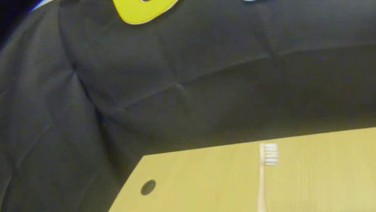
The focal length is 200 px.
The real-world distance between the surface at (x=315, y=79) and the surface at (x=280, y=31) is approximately 0.161 m.
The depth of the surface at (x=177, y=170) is 0.493 m.
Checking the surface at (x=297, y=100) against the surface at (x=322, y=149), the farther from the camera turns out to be the surface at (x=297, y=100).
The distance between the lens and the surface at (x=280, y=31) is 0.402 m.
